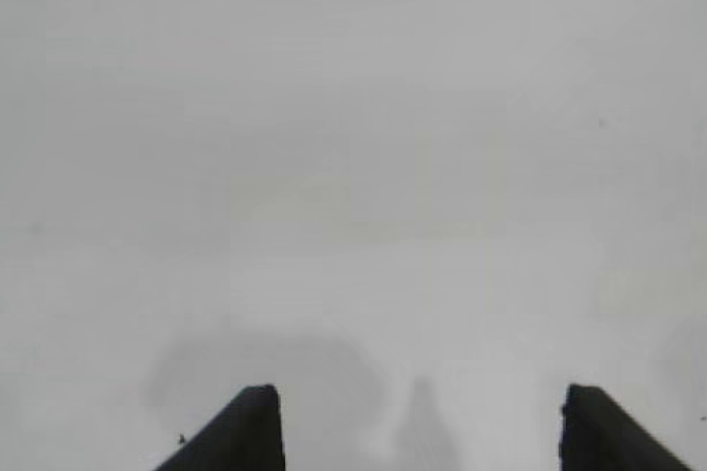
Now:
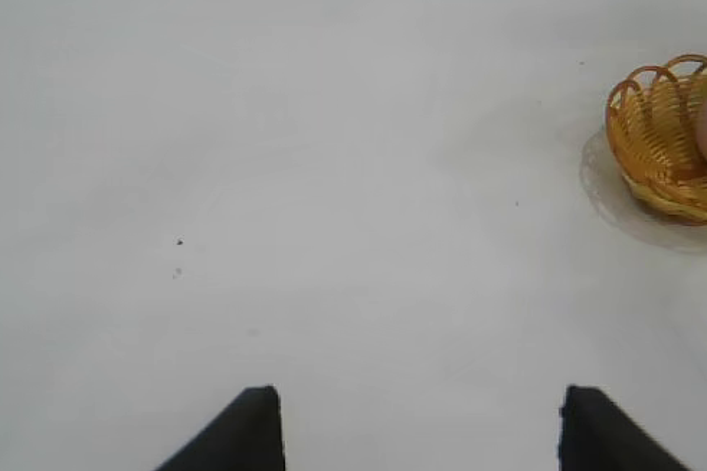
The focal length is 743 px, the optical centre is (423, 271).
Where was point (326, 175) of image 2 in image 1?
[418, 320]
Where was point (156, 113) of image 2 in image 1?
[174, 163]
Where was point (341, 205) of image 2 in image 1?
[436, 382]
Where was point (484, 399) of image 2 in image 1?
out of view
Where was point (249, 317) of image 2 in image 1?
out of view
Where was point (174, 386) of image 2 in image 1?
out of view
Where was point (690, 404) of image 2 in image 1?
out of view
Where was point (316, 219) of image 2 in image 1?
[397, 406]
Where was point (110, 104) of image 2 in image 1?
[107, 139]
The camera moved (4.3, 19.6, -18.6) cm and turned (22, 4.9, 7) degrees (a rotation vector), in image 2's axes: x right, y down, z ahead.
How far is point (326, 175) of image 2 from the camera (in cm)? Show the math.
Same point in image 1: (418, 320)
Lens distortion: small
With the camera's turn undone = (418, 320) rotated by (-22, -4.9, -7) degrees = (375, 635)
Shift in y = 635 - 175 = 460 px
Pixels from centre = 635 - 271 = 364 px
Depth = (focal length * move down - pixels from centre * move ahead) / shift = (743 * 19.6 - 364 * (-18.6)) / 460 = (14562.8 - (-6770.4)) / 460 = 21333.2 / 460 = 46.4 cm
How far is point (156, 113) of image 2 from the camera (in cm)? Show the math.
Same point in image 1: (174, 163)
Lens distortion: small
With the camera's turn undone = (174, 163) rotated by (-22, -4.9, -7) degrees = (99, 491)
Shift in y = 491 - 113 = 378 px
Pixels from centre = 491 - 271 = 220 px
Depth = (focal length * move down - pixels from centre * move ahead) / shift = (743 * 19.6 - 220 * (-18.6)) / 378 = (14562.8 - (-4092)) / 378 = 18654.8 / 378 = 49.4 cm
